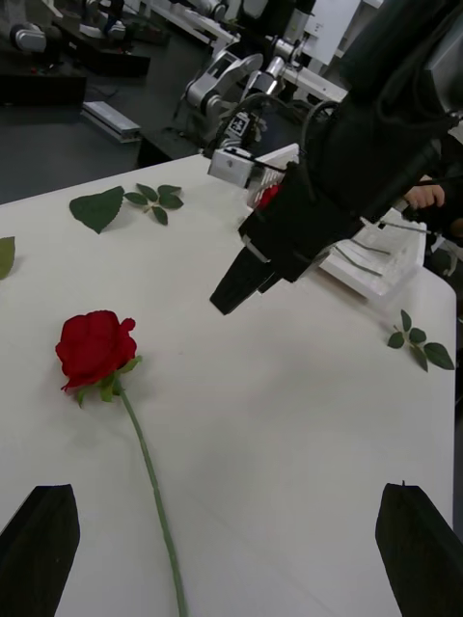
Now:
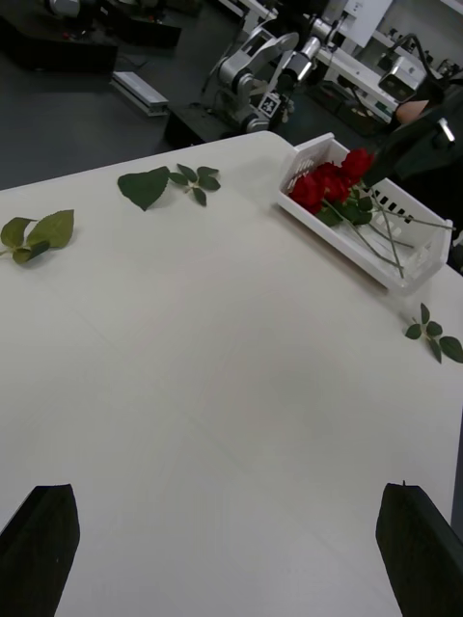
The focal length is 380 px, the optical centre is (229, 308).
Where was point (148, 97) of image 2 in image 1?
[119, 125]
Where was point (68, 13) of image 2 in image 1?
[35, 49]
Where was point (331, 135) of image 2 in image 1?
[295, 146]
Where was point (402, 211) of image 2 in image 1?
hidden
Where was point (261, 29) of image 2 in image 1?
[226, 52]
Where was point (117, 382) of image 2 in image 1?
[60, 425]
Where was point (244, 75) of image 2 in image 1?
[212, 97]
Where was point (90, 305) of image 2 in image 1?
[32, 339]
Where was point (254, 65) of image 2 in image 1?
[221, 86]
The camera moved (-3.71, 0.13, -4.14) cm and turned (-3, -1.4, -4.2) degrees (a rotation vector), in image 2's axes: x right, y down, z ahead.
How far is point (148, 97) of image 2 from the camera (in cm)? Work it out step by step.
Same point in image 1: (119, 125)
Lens distortion: small
Corrected for the turn = (119, 125) rotated by (3, 1.4, 4.2) degrees = (141, 94)
Parallax in x = 141 − 148 = -7 px, too small to triangulate
Depth ≈ 247.5 cm
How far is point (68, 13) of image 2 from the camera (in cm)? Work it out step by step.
Same point in image 1: (35, 49)
Lens distortion: too large to triangulate
Depth ≈ 236.5 cm
